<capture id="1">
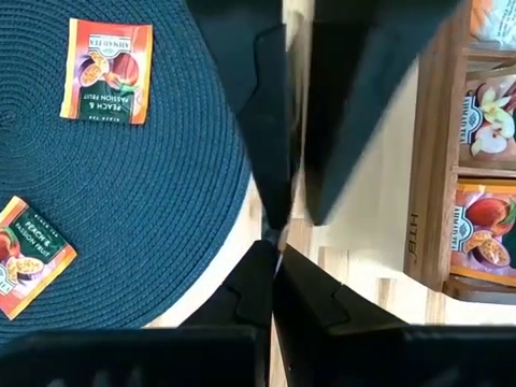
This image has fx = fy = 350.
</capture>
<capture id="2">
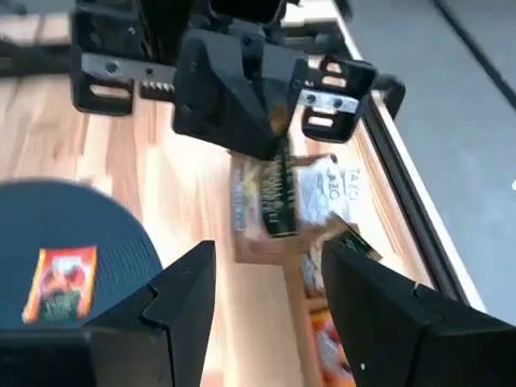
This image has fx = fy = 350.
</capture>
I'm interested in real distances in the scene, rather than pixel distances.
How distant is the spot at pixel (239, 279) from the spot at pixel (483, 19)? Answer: About 107.1 in
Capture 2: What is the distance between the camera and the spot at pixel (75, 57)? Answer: About 7.1 in
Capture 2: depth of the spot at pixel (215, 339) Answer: About 13.7 in
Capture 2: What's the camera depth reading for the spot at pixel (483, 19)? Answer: About 90.9 in
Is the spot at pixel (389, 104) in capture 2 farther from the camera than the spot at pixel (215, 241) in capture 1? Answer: Yes
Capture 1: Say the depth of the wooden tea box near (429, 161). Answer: About 10.1 in
